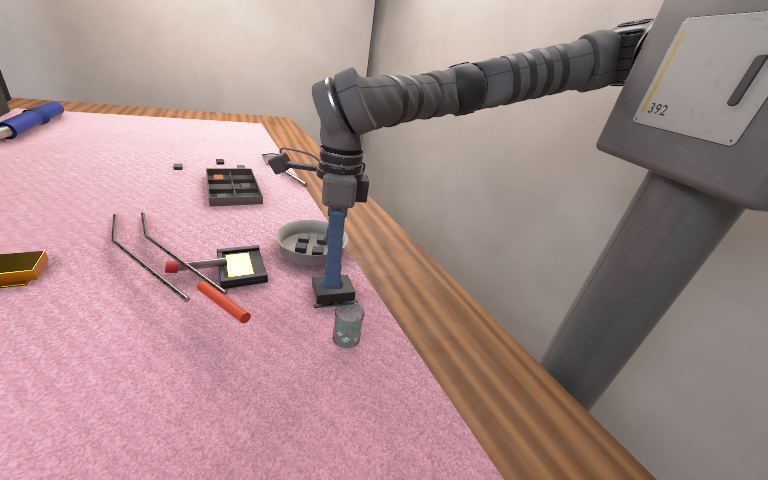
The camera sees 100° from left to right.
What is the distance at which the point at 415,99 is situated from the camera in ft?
1.72

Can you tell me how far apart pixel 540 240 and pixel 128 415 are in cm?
134.5

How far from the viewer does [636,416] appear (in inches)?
42.17

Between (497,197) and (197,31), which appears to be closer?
(497,197)

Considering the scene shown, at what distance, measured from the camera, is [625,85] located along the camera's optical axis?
618 mm

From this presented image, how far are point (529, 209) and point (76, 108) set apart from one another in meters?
2.01

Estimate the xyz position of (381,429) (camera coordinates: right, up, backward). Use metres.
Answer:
(-0.003, -0.236, -0.405)

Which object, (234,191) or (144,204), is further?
(234,191)

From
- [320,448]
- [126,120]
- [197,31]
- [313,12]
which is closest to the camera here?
[320,448]

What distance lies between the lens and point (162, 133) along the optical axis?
1.28 metres

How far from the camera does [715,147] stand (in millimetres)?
467

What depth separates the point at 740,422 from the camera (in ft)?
2.79

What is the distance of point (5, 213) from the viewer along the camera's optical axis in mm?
668

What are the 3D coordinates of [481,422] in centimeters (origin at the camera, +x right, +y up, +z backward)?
(13.4, -25.0, -44.5)

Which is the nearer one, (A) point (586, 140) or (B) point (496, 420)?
(B) point (496, 420)

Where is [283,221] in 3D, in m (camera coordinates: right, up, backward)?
(-0.255, 0.047, -0.822)

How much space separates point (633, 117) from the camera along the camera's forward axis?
597 mm

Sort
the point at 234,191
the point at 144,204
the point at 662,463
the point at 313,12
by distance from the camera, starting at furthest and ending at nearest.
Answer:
the point at 313,12, the point at 662,463, the point at 234,191, the point at 144,204

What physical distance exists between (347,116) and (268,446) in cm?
40.4

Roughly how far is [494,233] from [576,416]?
1.12 meters

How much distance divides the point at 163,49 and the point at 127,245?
1806 mm

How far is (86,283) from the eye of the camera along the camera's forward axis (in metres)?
0.54

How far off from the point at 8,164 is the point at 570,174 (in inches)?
67.08
